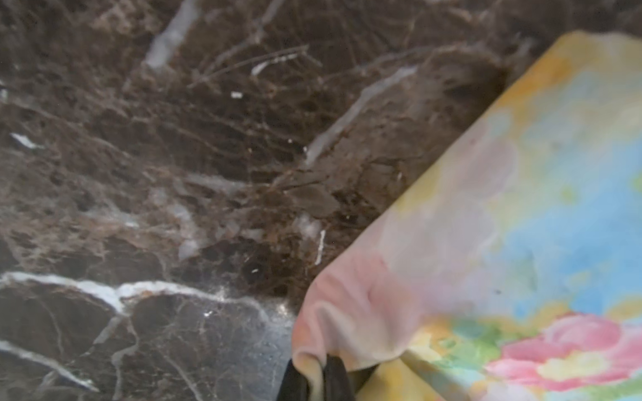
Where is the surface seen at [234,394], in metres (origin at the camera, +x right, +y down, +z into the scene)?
(-0.037, 0.077, 0.115)

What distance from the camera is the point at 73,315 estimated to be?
0.107 meters

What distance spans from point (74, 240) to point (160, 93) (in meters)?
0.061

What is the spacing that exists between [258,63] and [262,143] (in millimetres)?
22

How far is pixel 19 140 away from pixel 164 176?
1.91 inches

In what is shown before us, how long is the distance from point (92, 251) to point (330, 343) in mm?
91

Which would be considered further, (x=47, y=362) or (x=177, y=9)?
(x=47, y=362)

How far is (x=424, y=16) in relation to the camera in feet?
0.267

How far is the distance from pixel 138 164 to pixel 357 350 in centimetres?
9.3

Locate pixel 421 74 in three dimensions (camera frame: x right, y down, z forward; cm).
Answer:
(2.9, -3.4, 8.5)

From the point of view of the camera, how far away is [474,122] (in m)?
0.088

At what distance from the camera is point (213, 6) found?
81 millimetres

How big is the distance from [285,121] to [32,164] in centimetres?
8.7

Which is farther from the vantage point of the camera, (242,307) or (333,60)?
(242,307)

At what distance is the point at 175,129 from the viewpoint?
0.293 ft

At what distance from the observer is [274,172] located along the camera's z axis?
3.63 inches

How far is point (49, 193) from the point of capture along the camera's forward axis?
0.095 m

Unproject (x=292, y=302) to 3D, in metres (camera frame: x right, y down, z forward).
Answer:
(-0.011, 0.036, 0.103)

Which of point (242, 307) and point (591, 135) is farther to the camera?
point (242, 307)

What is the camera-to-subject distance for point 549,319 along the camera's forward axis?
91 mm

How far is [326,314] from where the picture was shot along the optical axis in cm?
9.2
